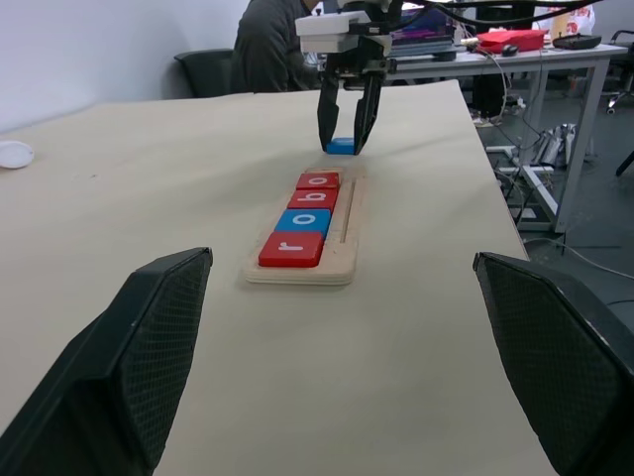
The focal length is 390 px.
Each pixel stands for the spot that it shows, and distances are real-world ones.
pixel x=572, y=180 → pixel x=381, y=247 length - 57.9 inches
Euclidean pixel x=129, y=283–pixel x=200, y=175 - 13.1 inches
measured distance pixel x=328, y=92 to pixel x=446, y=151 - 5.2 inches
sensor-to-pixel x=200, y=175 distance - 15.3 inches
